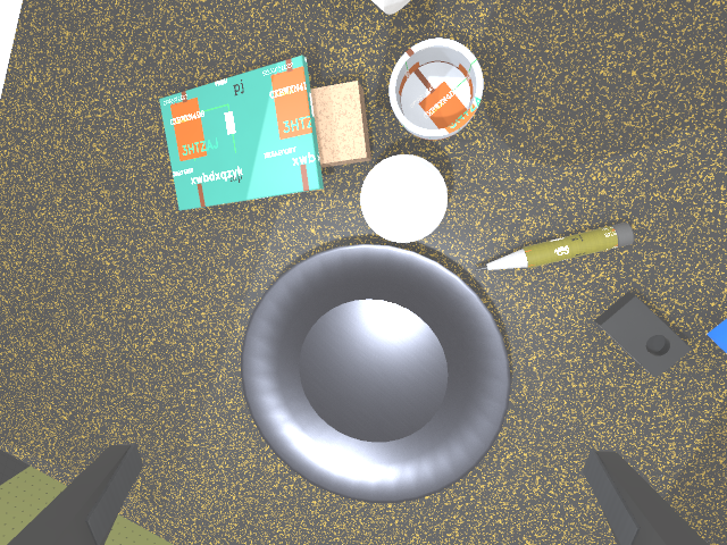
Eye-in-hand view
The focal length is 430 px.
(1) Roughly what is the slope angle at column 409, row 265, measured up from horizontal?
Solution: 19°
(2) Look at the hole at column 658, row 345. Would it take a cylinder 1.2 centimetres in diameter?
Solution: Yes
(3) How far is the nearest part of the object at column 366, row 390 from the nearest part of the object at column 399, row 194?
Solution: 0.8 centimetres
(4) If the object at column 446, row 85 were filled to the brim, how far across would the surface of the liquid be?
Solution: 5.8 centimetres
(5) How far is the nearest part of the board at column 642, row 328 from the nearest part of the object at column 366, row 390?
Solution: 7.5 centimetres
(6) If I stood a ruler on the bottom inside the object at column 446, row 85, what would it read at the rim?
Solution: 3.2 centimetres
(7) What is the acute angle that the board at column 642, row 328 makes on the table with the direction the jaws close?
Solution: 42°
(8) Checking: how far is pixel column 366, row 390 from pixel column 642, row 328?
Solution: 23.1 centimetres
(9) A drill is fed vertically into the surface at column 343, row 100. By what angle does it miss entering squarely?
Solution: 0°
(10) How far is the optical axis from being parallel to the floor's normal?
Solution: 13°
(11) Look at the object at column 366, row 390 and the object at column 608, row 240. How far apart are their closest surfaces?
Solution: 1.6 centimetres
